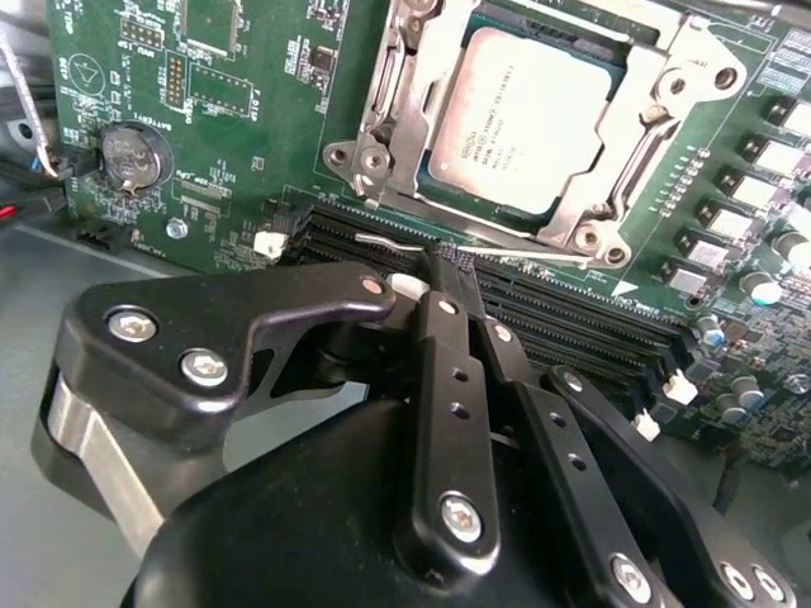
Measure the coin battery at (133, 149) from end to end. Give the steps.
Actual size ≈ 2.2 cm
Edge pixels: (124, 122), (146, 189)
Size in the image = √((146 - 124)² + (189 - 122)²) = 71 px
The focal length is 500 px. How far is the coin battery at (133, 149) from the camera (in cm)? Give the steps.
Depth = focal length × actual size / size in the image = 500 × 2.2 / 71 = 15.5 cm
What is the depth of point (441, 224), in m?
0.17
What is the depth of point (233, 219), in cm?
17.8
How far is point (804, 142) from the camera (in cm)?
13.0
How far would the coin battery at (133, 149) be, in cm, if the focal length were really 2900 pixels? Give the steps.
Depth = focal length × actual size / size in the image = 2900 × 2.2 / 71 = 89.9 cm
